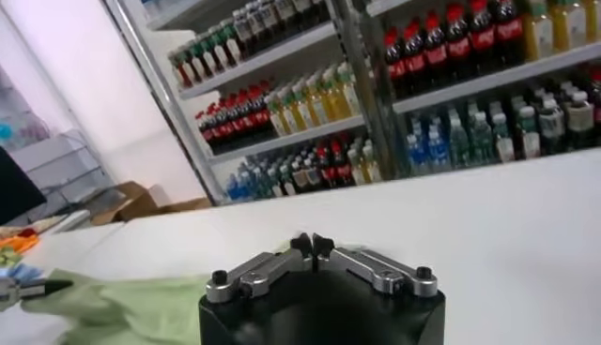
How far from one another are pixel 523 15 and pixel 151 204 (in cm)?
308.8

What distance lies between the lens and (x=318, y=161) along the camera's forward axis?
4.748 feet

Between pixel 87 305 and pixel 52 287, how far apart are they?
0.080 meters

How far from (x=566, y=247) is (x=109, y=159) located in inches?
135.81

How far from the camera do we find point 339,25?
1028 millimetres

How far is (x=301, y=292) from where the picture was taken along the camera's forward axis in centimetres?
16.6

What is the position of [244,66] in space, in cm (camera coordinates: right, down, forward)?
(-25.4, -47.1, 132.6)

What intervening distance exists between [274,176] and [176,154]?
57.20 inches

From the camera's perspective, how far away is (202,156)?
245.8cm

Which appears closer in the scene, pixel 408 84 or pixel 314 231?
pixel 314 231

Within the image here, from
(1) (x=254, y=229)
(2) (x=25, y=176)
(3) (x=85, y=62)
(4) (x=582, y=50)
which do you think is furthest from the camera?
(3) (x=85, y=62)

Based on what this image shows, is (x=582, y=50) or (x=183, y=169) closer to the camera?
(x=582, y=50)

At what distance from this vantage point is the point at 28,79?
2.856m

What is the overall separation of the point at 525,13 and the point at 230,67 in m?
1.112

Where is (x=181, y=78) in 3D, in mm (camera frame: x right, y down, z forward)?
(-599, -480, 1517)

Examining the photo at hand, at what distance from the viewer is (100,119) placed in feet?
9.120

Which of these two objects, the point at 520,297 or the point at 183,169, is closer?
the point at 520,297

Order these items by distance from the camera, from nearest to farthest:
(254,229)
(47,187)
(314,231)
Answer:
(314,231)
(254,229)
(47,187)

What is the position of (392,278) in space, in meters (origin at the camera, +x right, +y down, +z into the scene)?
(0.047, 0.054, 0.163)

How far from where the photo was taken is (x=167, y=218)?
82.2cm

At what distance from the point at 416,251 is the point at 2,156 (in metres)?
1.887

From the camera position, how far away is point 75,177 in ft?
10.065

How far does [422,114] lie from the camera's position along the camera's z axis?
136.5cm
